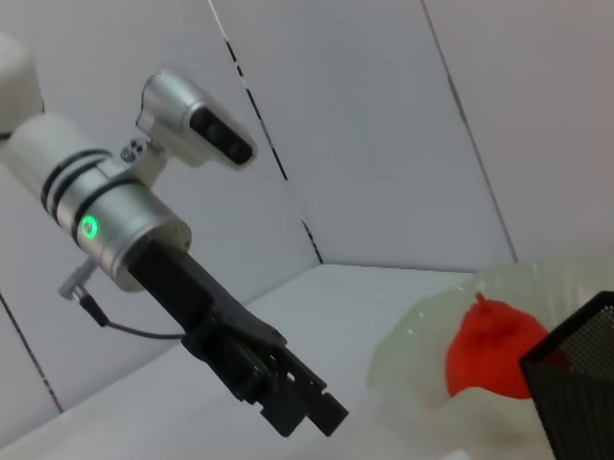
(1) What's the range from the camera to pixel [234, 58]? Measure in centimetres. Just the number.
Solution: 104.7
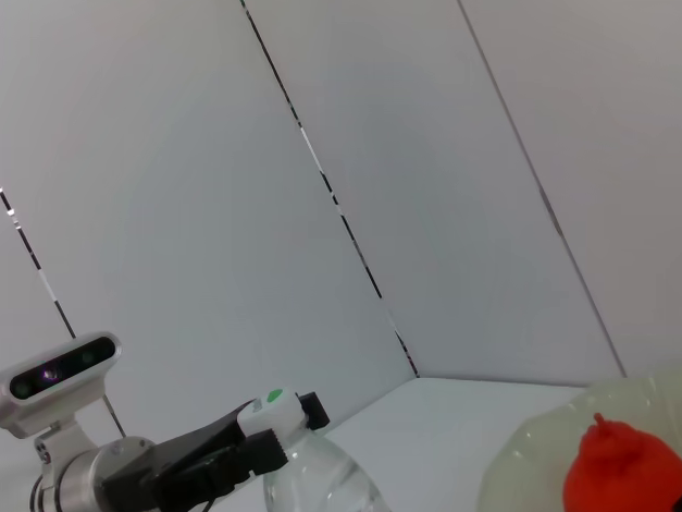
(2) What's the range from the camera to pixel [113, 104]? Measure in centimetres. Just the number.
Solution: 88.5
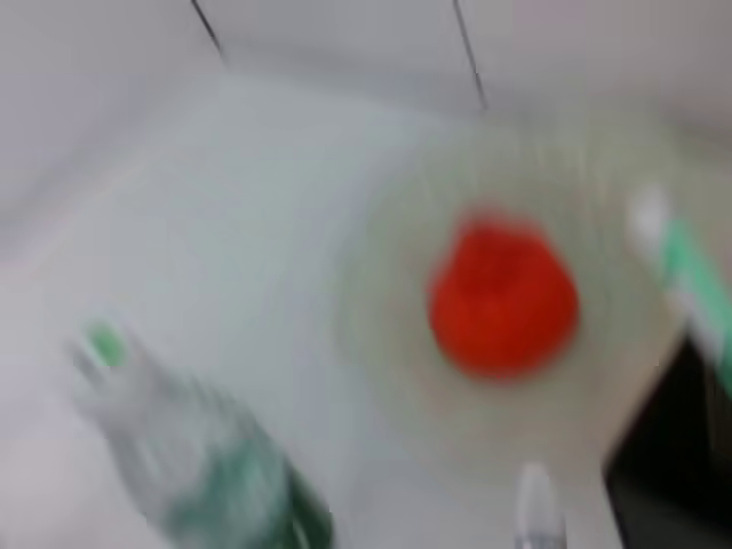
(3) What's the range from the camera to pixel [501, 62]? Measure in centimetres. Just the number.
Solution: 53.4
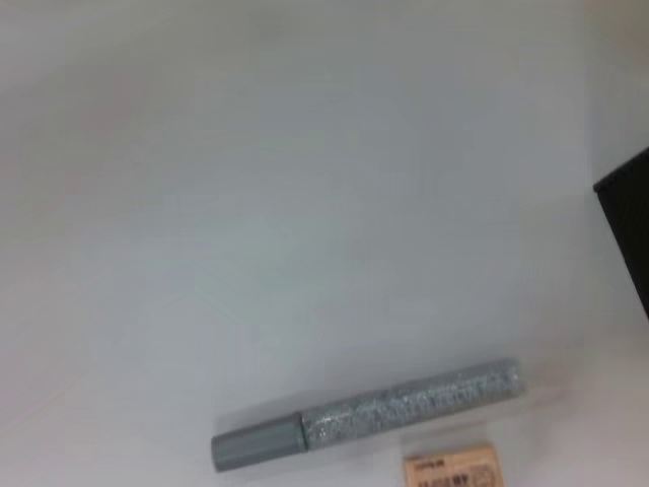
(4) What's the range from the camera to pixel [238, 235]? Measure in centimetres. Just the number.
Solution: 23.6
